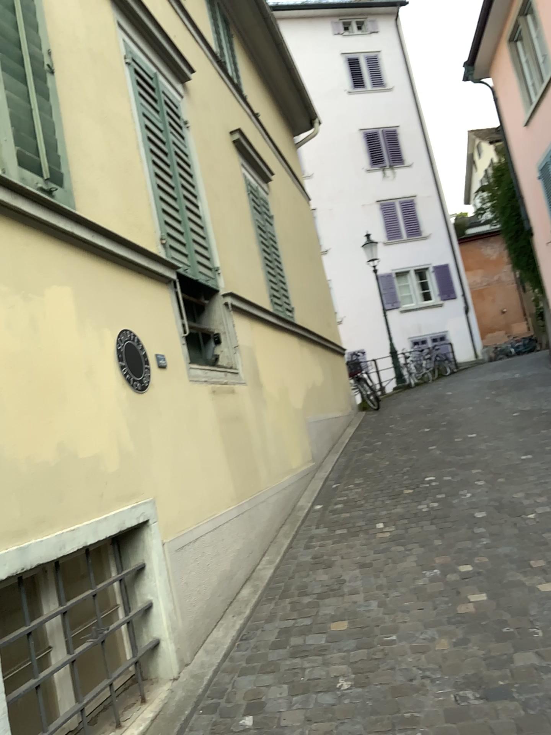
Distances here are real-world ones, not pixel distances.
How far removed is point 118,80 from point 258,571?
10.9 ft

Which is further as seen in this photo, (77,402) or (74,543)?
(77,402)

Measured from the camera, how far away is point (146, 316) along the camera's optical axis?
140 inches

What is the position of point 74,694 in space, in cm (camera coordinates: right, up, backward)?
(-82, -134, -249)

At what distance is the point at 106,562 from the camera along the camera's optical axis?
2.89 m

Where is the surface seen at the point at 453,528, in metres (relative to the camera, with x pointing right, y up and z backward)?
(1.20, -1.10, -4.16)

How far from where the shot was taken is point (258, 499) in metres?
4.59

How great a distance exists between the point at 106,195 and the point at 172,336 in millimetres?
922

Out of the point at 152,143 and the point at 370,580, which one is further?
the point at 152,143

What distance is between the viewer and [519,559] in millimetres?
3457

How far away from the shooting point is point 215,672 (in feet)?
9.58

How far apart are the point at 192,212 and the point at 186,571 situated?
2.93 m

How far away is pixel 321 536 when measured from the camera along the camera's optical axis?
4555mm

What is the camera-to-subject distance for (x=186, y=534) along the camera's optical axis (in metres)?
3.31

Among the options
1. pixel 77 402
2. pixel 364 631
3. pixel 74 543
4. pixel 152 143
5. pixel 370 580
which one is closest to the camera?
pixel 74 543

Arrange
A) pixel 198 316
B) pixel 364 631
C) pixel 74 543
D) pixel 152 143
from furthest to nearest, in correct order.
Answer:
pixel 198 316 > pixel 152 143 > pixel 364 631 > pixel 74 543

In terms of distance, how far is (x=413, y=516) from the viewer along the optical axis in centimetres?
456

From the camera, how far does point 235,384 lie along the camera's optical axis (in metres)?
4.68

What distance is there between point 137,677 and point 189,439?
133 centimetres

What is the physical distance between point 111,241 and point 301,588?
7.47ft

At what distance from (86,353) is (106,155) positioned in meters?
1.38

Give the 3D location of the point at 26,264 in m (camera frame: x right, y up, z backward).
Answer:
(-1.04, 0.42, -2.55)
